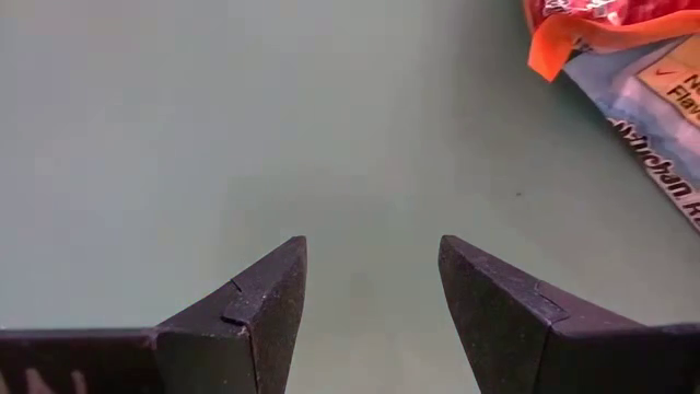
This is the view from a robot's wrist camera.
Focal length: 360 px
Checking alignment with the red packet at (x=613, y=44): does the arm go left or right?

The answer is right.

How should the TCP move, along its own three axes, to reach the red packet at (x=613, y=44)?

Move the gripper 6.4 cm right, 6.2 cm up and 1.3 cm forward.

